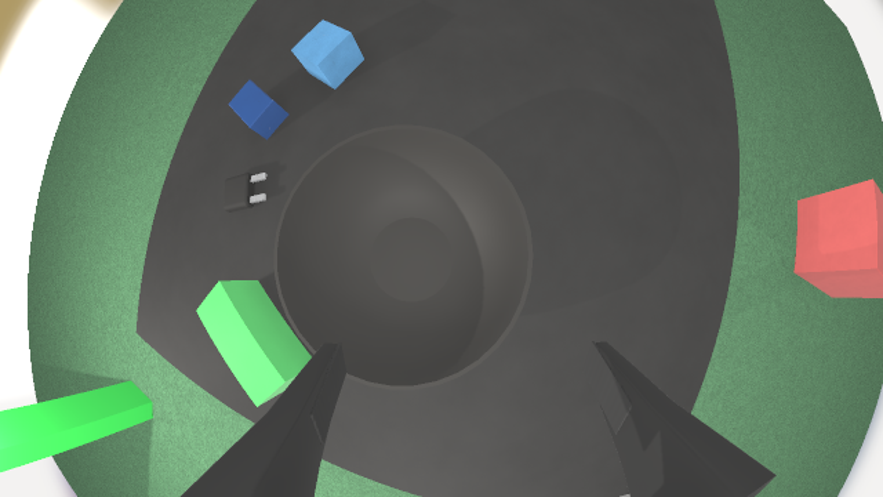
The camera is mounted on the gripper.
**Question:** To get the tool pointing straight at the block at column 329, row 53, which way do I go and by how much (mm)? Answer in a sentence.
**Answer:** Aligning the claw with the block at column 329, row 53 in the gripper frame takes 110 mm to the left and 141 mm up.

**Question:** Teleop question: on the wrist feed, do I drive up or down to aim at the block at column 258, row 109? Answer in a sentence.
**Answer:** Judging by the wrist camera, the tool tip reaches alignment with the block at column 258, row 109 by moving up.

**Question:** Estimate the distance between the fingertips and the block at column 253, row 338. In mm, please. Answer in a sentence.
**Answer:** The straight-line distance between the gripper tips and the block at column 253, row 338 is 210 mm.

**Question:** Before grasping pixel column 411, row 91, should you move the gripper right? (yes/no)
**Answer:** No

